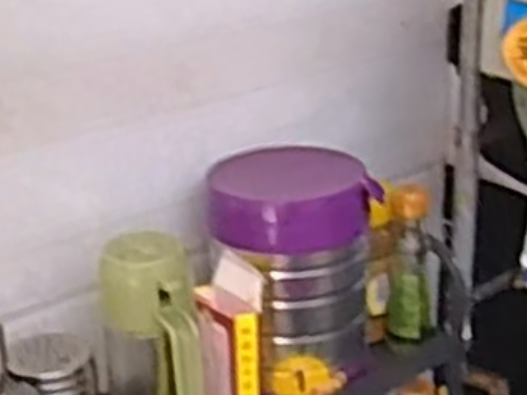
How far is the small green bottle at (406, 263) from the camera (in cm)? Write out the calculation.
Opposite edges: (409, 184), (409, 342)
Real size ≈ 13.9 cm
Size in the image = 342 - 184 = 158 px
Focal length ≈ 1030 px
Distance = focal length * real size / size in the image = 1030 * 13.9 / 158 = 90.6 cm
